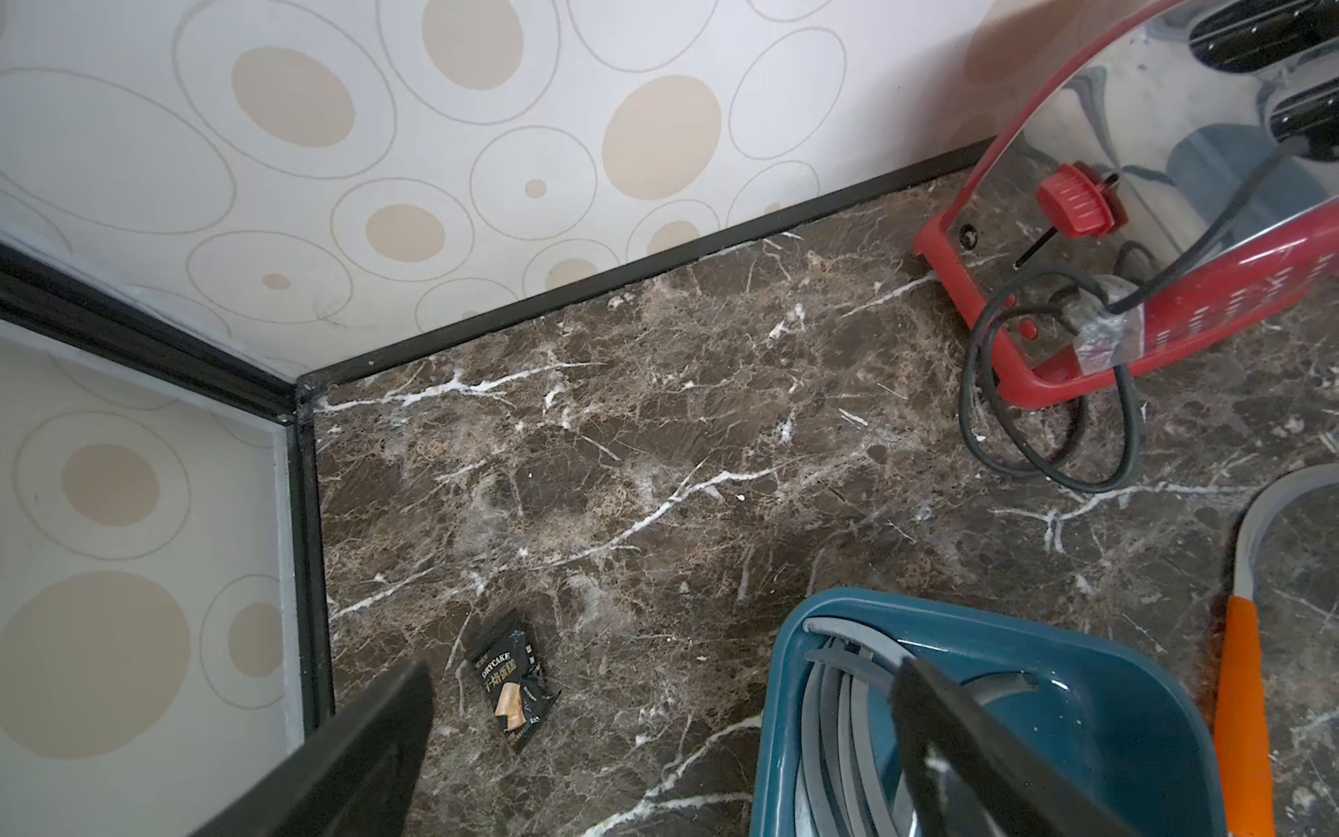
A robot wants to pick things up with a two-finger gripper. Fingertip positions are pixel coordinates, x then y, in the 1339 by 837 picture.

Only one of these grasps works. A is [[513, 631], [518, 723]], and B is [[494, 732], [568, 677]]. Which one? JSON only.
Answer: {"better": "B", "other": "too_narrow"}

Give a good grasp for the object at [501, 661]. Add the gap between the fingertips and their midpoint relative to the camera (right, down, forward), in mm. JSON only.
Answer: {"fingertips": [[481, 704], [552, 650]], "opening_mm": 64, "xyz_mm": [-113, 187, 360]}

